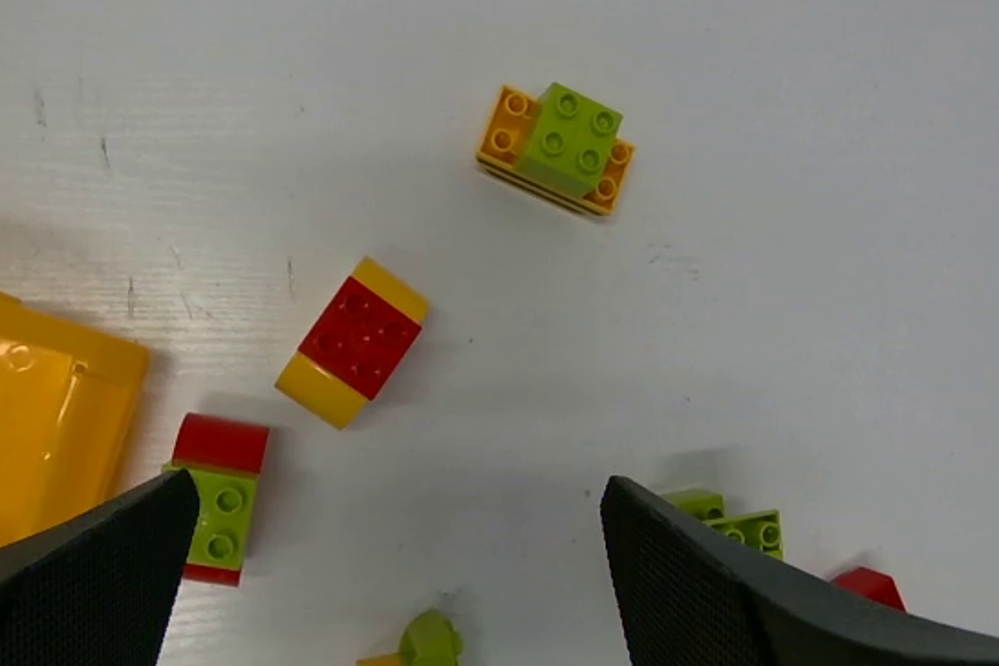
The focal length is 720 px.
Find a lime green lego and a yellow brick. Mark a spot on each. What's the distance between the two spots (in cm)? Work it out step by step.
Lime green lego: at (575, 130), depth ≈ 27.7 cm
Yellow brick: at (306, 383), depth ≈ 26.0 cm
Offset across the image ≈ 14.1 cm
Depth offset = 27.7 − 26.0 = 1.7 cm
Distance = √(offset across the image² + depth offset²) = √(14.1² + 1.7²) = 14.2 cm
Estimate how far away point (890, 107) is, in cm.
34.4
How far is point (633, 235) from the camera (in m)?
0.324
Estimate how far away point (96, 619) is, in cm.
10.7
